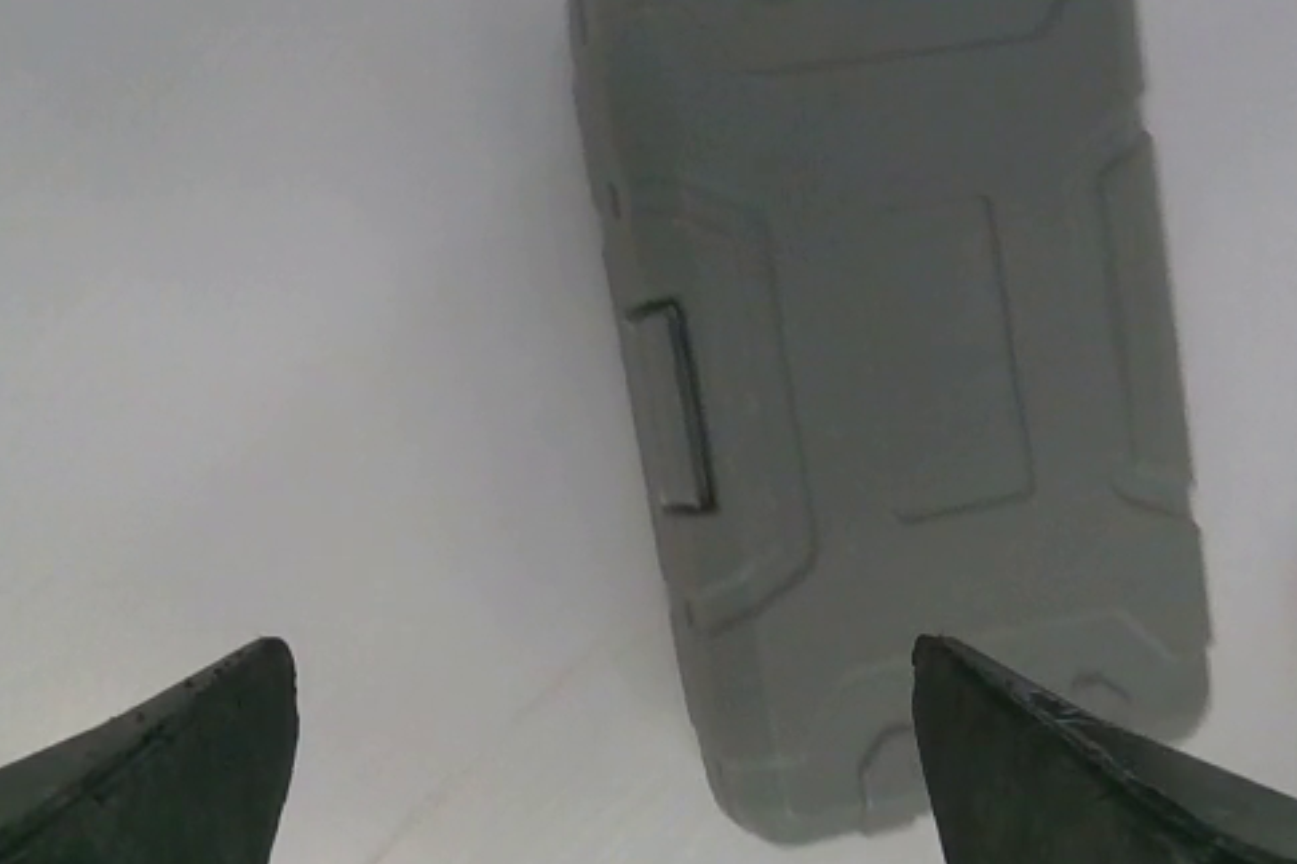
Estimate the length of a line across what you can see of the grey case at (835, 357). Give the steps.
True size ≈ 11.8 cm
Edges: (629, 384), (1170, 314)
Size in pixels = √((1170 - 629)² + (384 - 314)²) = 546 px
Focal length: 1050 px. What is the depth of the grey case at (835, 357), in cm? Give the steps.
Depth = focal length × true size / size in pixels = 1050 × 11.8 / 546 = 22.7 cm
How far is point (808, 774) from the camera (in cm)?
21.9
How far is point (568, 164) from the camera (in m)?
0.247
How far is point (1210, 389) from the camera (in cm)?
28.2
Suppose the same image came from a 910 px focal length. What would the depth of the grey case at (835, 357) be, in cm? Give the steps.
Depth = focal length × true size / size in pixels = 910 × 11.8 / 546 = 19.7 cm
